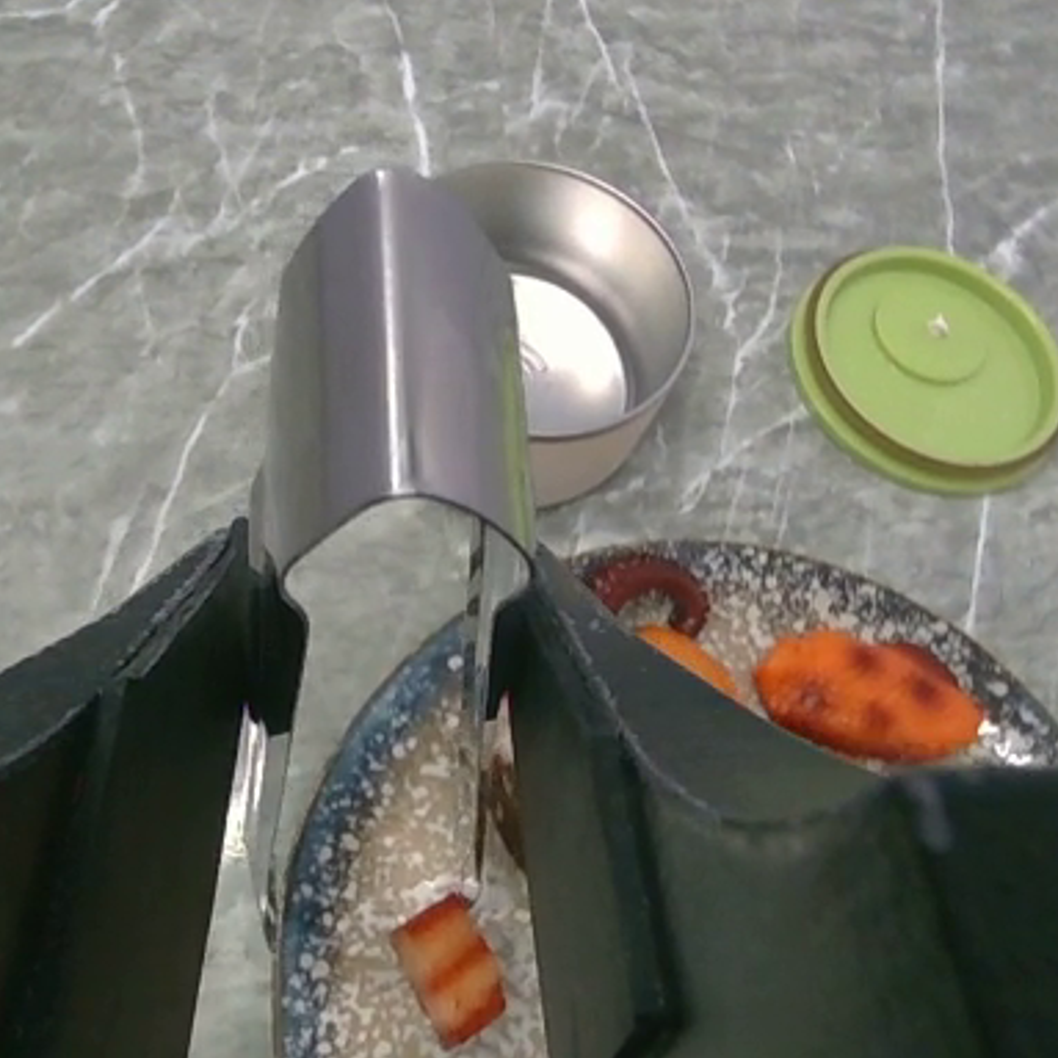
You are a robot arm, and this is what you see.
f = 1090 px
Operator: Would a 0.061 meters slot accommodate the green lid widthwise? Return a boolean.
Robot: false
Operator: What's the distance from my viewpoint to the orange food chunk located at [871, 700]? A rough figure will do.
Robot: 0.35 meters
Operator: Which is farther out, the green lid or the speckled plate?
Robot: the green lid
